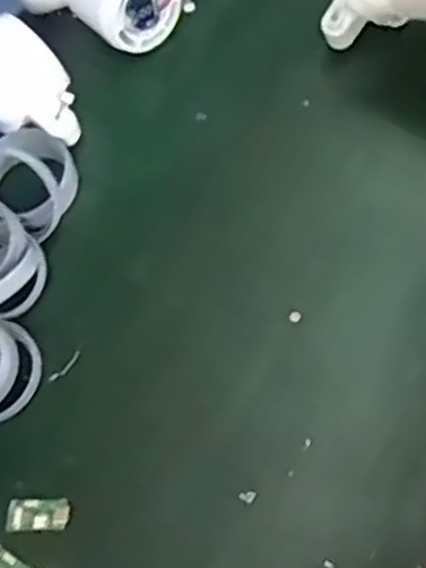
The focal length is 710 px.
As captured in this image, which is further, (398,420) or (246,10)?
(246,10)

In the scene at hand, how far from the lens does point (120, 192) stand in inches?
18.31

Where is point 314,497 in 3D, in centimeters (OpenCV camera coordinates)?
(5.3, 11.0, 35.5)

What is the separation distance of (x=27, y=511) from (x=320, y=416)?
0.532 feet

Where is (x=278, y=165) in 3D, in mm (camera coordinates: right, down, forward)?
(42, -73, 441)

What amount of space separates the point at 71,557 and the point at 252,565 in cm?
9.3

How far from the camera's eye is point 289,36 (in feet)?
1.574

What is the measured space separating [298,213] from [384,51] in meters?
0.133

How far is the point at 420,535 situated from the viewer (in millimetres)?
337

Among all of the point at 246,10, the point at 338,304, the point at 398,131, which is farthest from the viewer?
the point at 246,10

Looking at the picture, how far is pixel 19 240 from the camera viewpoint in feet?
1.421

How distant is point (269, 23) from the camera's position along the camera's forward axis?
489 millimetres

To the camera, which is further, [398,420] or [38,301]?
[38,301]

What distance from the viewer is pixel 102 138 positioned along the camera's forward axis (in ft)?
1.581

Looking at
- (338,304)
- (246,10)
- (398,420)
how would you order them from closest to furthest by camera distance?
(398,420)
(338,304)
(246,10)

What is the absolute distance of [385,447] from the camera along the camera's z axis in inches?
13.99

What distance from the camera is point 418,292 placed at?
0.385m

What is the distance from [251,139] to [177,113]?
0.056m

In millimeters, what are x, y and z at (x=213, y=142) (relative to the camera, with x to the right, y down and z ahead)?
(2, -91, 463)

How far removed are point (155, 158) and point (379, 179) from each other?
0.145 meters

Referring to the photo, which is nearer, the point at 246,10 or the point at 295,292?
the point at 295,292

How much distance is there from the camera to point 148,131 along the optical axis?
18.79 inches
